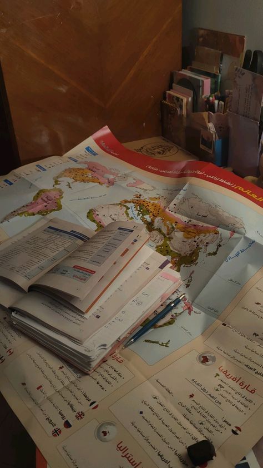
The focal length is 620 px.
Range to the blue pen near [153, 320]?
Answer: ~1.013 meters.
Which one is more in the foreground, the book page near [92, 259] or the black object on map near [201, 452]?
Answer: The black object on map.
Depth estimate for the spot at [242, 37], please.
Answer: ~1.422 meters.
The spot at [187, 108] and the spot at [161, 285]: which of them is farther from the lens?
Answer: The spot at [187, 108].
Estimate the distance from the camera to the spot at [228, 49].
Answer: ~1.477 meters.
